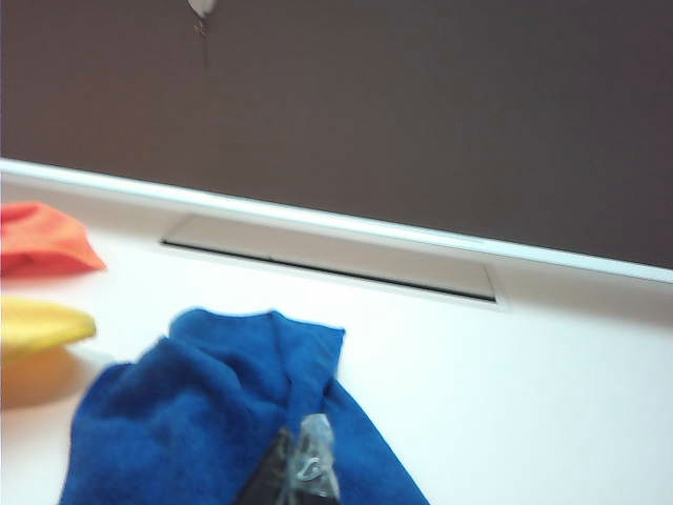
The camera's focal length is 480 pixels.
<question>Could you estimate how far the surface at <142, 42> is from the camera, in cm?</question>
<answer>Depth: 56.0cm.</answer>
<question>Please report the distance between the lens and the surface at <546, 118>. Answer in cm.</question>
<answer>Around 55.0cm.</answer>
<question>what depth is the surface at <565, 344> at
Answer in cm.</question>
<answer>About 45.5cm.</answer>
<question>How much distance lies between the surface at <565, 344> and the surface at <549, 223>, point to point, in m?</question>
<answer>About 0.200m, straight-line.</answer>
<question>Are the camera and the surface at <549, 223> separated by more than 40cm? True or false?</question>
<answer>True.</answer>
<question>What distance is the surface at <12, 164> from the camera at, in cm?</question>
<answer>Roughly 66.5cm from the viewpoint.</answer>
